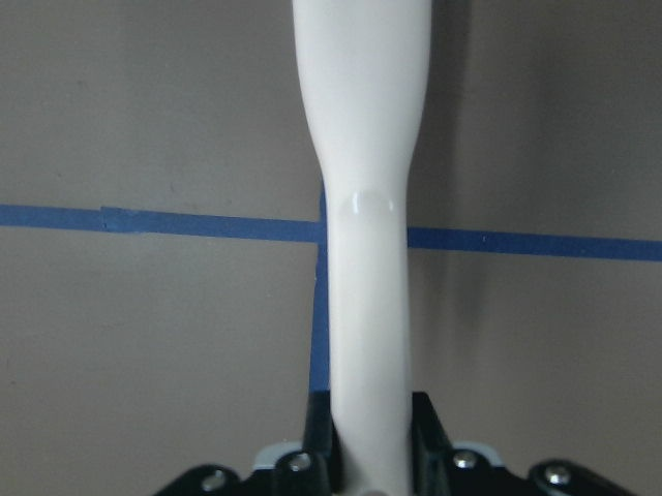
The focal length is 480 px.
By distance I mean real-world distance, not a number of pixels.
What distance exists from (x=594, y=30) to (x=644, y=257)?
0.105m

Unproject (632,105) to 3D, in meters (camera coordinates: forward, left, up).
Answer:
(0.201, -0.125, 0.059)

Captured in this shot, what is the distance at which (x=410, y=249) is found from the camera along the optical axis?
21.9 centimetres

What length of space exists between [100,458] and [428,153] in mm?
228

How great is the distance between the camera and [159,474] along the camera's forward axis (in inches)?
10.01

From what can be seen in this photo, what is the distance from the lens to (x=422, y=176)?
20.9 cm

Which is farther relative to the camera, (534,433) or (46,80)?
(534,433)

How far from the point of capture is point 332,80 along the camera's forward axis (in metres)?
0.137

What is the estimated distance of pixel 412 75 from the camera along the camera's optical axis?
0.450ft

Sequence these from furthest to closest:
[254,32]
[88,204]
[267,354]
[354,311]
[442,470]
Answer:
1. [267,354]
2. [88,204]
3. [254,32]
4. [354,311]
5. [442,470]

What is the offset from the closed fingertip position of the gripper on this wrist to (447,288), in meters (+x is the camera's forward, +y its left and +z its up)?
(0.065, -0.041, 0.039)

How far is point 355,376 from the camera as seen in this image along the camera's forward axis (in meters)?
0.134

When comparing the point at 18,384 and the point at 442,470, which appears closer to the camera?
the point at 442,470

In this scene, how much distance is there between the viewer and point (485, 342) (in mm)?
233

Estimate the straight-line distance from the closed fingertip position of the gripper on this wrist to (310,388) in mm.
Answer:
84

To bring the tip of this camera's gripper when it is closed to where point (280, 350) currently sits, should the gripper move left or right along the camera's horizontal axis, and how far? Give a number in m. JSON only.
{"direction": "left", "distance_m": 0.038}

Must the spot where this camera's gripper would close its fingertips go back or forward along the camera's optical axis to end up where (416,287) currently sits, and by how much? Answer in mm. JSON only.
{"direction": "forward", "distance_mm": 64}

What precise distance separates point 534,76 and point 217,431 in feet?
0.736

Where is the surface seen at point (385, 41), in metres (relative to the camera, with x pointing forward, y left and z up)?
(0.134, -0.014, 0.057)

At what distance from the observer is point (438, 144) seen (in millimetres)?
205

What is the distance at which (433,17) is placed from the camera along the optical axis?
19.1cm

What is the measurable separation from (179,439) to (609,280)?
8.95 inches

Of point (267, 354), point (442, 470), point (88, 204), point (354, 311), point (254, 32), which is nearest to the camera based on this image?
point (442, 470)

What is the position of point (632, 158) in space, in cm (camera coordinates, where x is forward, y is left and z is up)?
(20.8, -12.9, 3.8)

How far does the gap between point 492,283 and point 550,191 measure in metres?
0.049

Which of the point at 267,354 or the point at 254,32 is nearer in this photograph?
the point at 254,32

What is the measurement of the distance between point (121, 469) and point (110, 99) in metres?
0.189
